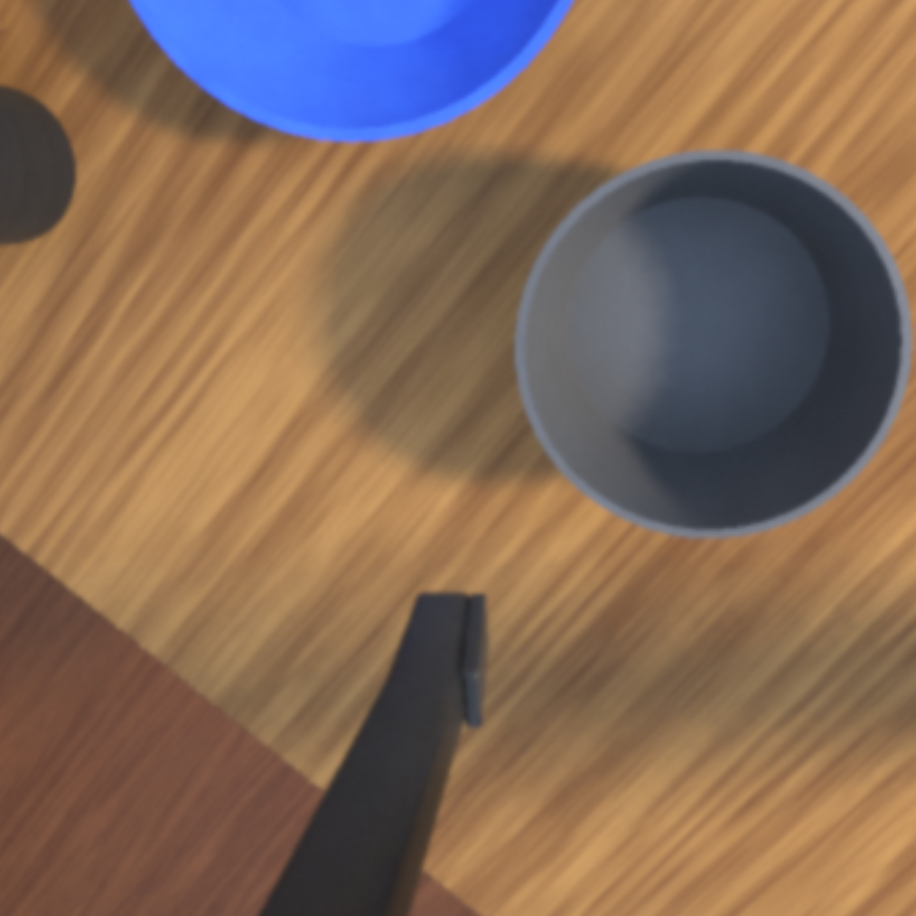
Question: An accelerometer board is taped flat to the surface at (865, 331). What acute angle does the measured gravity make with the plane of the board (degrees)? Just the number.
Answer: 11

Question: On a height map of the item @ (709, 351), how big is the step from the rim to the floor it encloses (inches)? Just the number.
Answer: 2

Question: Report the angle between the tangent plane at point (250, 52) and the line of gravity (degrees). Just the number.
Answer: 43

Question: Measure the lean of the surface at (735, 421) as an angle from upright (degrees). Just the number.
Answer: 90

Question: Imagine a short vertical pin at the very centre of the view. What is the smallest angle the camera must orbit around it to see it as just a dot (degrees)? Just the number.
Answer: 18

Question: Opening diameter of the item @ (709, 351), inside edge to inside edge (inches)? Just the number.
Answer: 5

